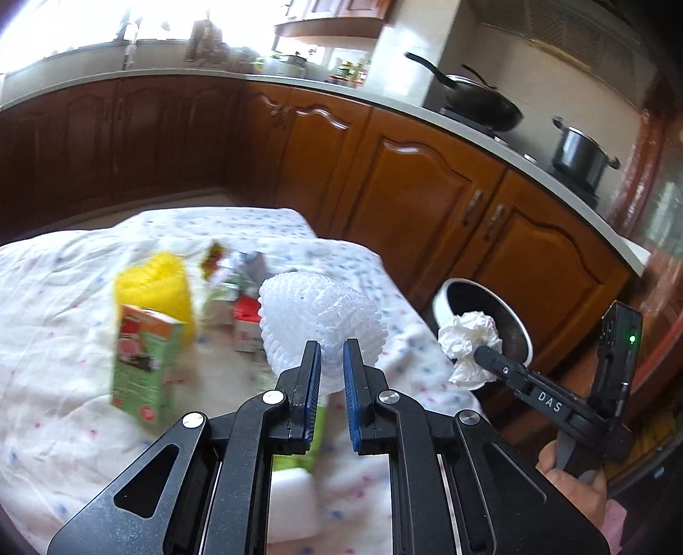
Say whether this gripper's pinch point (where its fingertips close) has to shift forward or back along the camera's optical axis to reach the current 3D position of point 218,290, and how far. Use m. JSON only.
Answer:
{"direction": "forward", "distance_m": 0.097}

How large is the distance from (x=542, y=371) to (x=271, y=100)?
1468 mm

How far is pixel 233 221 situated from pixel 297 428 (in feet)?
1.679

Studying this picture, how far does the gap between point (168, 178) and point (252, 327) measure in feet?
4.507

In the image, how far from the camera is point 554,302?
0.494 metres

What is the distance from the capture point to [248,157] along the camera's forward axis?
1209 millimetres

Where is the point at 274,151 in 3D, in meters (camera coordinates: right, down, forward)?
(-0.245, -0.577, 1.065)

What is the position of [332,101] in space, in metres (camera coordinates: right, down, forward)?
(0.012, -0.634, 0.781)

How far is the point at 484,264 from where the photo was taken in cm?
62.0

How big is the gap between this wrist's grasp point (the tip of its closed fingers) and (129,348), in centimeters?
14.2

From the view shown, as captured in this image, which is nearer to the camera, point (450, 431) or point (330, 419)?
point (450, 431)

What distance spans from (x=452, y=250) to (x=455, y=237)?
39 mm

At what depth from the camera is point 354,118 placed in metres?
0.749

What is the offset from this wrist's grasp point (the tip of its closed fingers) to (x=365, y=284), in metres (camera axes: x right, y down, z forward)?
(0.053, -0.029, 0.246)

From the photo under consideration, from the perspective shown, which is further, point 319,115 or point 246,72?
point 246,72

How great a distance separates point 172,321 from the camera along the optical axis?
0.160 metres

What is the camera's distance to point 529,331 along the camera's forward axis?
561 millimetres

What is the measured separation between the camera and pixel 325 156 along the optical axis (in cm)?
88.2

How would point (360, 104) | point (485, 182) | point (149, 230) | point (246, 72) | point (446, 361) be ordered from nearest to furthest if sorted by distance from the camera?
point (446, 361), point (149, 230), point (485, 182), point (360, 104), point (246, 72)

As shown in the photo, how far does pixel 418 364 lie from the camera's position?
0.287 metres

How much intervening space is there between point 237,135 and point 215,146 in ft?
0.476

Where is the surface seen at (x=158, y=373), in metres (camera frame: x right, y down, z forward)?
(-0.117, 0.064, 0.146)

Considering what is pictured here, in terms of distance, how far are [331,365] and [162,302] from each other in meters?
0.157

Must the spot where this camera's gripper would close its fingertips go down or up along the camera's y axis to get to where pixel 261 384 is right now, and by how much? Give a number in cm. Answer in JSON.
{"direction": "down", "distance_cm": 5.9}

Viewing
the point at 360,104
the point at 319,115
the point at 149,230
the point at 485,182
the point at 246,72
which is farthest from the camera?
the point at 246,72

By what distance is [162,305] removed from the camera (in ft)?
0.612

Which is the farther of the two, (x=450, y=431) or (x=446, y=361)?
(x=446, y=361)
